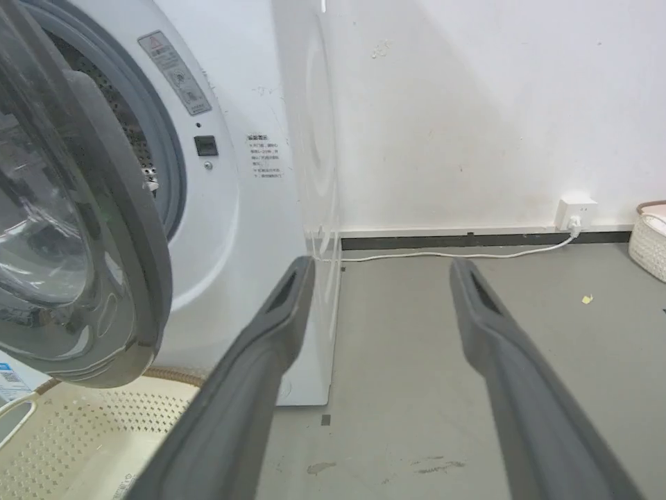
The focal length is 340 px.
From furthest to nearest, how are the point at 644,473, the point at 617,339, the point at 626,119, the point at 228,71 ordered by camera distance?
the point at 626,119 > the point at 617,339 > the point at 644,473 > the point at 228,71

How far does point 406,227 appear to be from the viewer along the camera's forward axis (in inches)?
39.38

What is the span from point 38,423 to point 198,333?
10.85 inches

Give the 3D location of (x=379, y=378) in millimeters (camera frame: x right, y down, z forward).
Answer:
(93, 258, 678)

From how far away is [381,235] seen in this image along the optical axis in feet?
3.348

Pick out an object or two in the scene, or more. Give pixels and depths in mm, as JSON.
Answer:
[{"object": "machine", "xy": [256, 228], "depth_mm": 415}]

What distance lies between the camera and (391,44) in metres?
0.767

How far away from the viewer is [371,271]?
973mm

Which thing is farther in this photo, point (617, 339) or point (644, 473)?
point (617, 339)

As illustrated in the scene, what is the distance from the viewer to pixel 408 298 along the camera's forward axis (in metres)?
0.857

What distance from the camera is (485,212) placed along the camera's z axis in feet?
3.124

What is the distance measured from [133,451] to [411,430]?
47.1 centimetres

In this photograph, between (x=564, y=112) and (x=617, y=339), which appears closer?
(x=617, y=339)

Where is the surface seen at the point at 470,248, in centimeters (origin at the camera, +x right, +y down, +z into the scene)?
(41.6, -0.3, 99.7)

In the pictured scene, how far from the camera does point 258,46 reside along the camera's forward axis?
312mm

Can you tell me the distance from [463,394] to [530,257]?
0.536 meters

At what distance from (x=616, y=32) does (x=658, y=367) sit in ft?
2.483

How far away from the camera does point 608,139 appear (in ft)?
2.696
